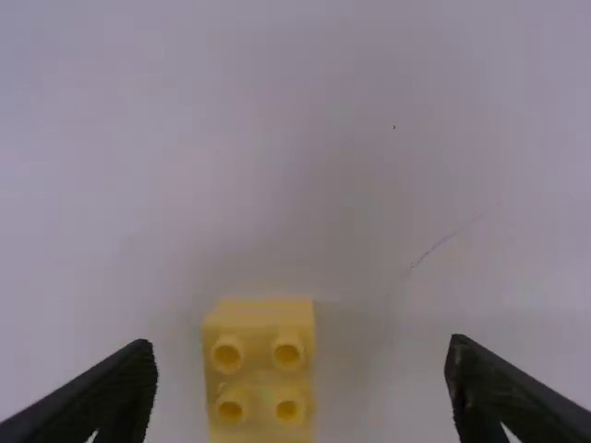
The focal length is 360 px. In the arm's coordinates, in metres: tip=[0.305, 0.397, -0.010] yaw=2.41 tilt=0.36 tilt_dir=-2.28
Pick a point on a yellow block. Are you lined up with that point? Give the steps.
Yellow block: pixel (260, 365)
Going straight down, the gripper lands at: (299, 358)
Offset right in the image ≈ -0.009 m
Offset up in the image ≈ 0.000 m
Image right, in the arm's axes = (cos(yaw), sin(yaw)) = (cos(2.41), sin(2.41)) = (-0.744, 0.668)
Image up, in the arm's axes = (-sin(yaw), cos(yaw)) = (-0.668, -0.744)
Move = offset right × image right + offset up × image up = -0.009 × (-0.744, 0.668) + 0.000 × (-0.668, -0.744) = (0.007, -0.006) m
New position = tip + move = (0.305, 0.397) + (0.007, -0.006) = (0.312, 0.391) m
Distance to move = √(0.007² + (-0.006)²) = 0.009 m
Lined up (within 0.02 m)? 0.009 < 0.02, so yes
